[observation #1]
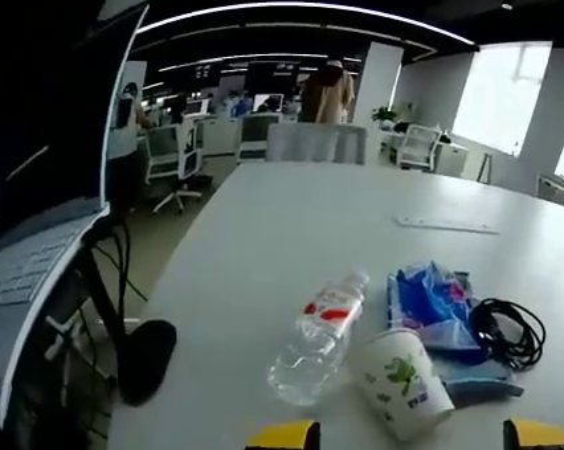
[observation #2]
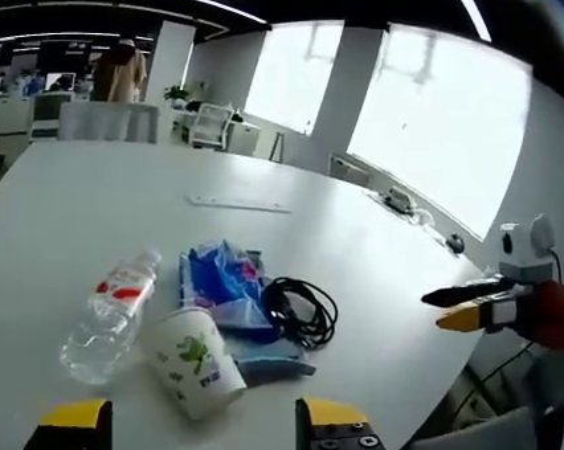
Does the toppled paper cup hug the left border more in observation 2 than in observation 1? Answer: yes
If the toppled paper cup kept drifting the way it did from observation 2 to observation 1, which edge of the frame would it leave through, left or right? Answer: right
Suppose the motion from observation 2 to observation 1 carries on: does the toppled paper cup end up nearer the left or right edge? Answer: right
